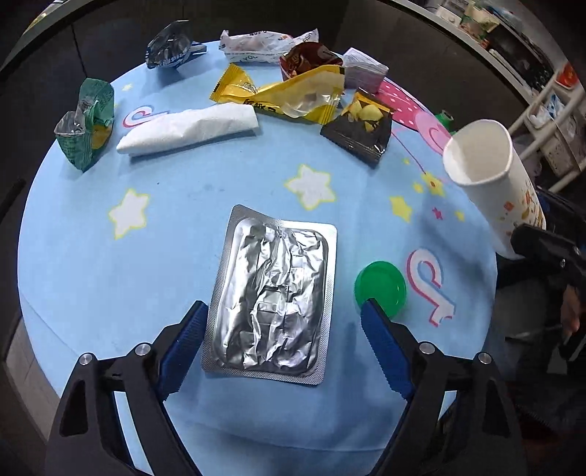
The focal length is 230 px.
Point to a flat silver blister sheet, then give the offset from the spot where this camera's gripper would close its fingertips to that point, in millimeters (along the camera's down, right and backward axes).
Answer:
[273,300], offset (-5, -8, 9)

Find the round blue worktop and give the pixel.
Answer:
[92, 278]

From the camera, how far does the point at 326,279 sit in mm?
134

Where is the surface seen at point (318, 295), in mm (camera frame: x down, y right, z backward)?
(28, 18, -126)

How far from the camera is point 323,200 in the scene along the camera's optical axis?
158 millimetres

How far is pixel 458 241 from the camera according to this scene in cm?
17.0

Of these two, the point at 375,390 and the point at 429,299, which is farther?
the point at 429,299

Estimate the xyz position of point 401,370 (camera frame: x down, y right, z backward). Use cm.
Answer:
(4.5, 4.1, -6.5)

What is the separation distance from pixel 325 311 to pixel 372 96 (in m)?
0.20

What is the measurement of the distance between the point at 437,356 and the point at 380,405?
8.1cm

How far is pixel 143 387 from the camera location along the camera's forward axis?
0.05 m

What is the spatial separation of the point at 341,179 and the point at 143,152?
161 mm

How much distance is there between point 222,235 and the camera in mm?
137

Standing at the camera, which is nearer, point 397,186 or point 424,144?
point 397,186

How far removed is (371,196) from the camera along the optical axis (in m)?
0.17

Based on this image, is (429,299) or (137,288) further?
(429,299)

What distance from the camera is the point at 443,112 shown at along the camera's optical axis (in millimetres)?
745

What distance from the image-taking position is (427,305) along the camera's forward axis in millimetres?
142
